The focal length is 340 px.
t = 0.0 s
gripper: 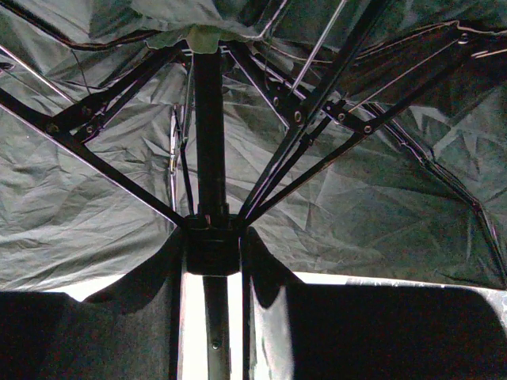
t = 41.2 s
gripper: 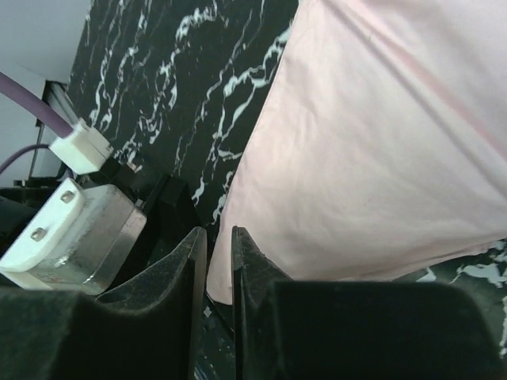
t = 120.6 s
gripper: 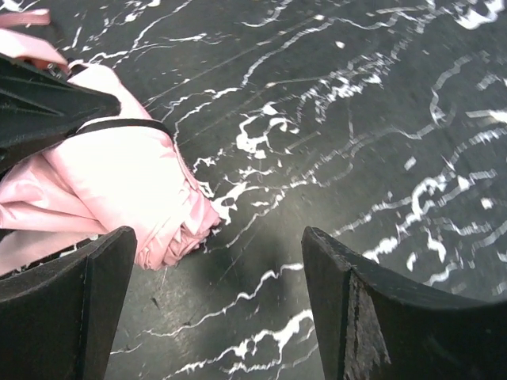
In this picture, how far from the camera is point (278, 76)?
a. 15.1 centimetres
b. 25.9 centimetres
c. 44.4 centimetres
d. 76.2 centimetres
b.
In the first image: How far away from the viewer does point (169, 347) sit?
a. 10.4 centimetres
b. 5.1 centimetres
b.
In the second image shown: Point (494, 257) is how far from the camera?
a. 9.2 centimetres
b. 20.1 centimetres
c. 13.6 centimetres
b.
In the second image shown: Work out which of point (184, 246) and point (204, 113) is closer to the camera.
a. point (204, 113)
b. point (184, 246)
b.
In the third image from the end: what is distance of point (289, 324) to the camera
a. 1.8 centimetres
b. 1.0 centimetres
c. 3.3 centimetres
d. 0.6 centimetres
c.
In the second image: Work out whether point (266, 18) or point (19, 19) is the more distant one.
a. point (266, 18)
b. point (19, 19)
b.
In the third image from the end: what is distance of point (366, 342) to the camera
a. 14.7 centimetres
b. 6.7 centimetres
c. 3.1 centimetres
c.
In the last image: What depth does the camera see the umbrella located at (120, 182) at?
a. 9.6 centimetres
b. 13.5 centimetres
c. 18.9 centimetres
c.
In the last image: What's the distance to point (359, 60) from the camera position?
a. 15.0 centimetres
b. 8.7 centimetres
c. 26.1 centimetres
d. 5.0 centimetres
c.
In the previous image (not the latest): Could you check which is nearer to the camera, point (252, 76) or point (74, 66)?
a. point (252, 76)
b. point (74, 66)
a.
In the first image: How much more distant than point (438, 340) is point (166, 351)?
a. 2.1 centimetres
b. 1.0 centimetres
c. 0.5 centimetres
a.
